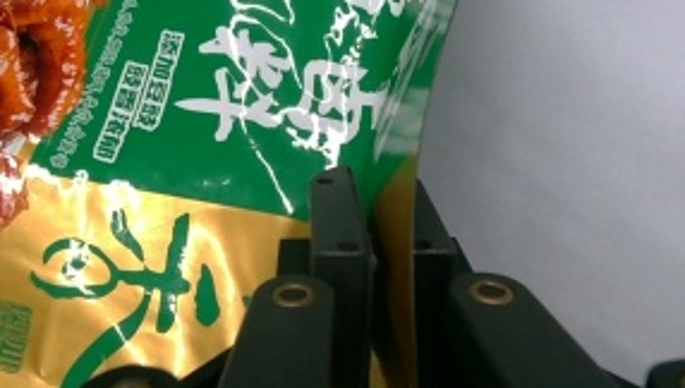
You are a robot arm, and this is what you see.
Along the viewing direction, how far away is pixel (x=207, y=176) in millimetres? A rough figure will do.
around 115 mm
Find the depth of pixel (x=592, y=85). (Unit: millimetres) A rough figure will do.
around 126 mm
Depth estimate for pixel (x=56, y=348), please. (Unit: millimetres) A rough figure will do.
around 115 mm
